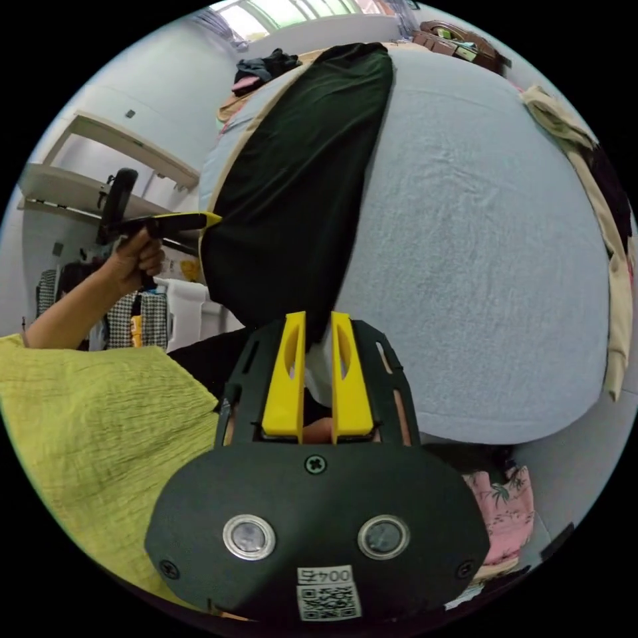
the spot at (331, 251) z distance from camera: 0.226 metres
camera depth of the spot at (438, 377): 0.196 metres
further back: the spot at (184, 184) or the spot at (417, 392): the spot at (184, 184)
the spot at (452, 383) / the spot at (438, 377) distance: 0.020 metres
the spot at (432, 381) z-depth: 0.198 metres
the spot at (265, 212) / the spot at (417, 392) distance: 0.340 metres
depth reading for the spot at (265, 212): 0.258 metres
